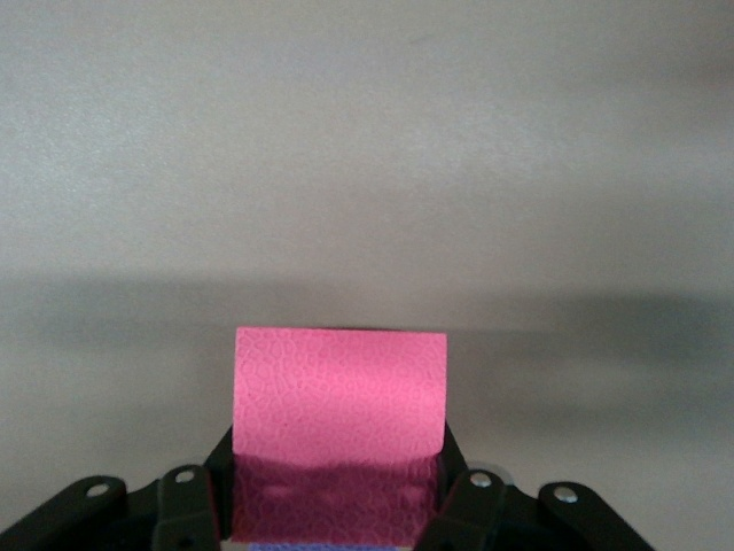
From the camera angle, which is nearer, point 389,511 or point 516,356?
point 389,511

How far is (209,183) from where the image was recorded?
0.620 ft

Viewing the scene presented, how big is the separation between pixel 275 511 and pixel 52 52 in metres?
0.198

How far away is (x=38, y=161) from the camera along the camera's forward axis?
7.32 inches

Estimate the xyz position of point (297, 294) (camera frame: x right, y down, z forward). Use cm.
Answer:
(-3.2, 0.6, 19.5)

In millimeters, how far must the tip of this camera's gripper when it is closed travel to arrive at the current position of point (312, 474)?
42

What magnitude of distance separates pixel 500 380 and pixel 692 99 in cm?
14.8

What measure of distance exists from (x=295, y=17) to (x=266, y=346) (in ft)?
0.457

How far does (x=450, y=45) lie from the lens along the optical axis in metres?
0.186

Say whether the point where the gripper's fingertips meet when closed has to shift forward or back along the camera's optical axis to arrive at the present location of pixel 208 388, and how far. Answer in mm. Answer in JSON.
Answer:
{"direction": "forward", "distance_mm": 35}

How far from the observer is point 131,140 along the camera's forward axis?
7.33 inches

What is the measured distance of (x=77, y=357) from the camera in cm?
19.6

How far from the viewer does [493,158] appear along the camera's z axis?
0.191m

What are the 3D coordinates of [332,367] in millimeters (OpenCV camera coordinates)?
(-11, 25, 126)

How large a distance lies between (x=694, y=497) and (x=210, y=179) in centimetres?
26.9

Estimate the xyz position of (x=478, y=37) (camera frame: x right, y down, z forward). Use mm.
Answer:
(45, -102, 186)

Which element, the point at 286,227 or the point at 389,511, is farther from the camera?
the point at 286,227

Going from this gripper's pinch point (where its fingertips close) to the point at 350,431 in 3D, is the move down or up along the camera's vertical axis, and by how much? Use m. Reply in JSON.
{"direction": "up", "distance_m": 0.020}

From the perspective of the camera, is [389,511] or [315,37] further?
[315,37]

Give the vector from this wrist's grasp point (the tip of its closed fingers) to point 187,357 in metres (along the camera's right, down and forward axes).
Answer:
(-0.071, -0.028, 0.033)

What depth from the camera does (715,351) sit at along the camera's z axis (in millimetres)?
203

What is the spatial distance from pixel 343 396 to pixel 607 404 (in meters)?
0.144

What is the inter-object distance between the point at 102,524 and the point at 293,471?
4.6 cm

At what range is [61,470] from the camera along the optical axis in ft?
0.661

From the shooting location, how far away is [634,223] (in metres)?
0.195
